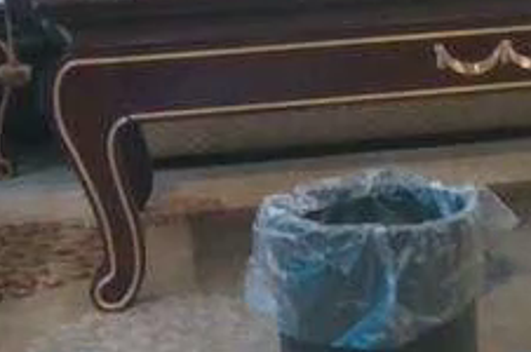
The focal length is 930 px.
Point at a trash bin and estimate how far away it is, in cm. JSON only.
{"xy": [372, 268], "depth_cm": 86.2}
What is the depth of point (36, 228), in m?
2.078
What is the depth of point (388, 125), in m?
2.705
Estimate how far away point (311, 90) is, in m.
1.458
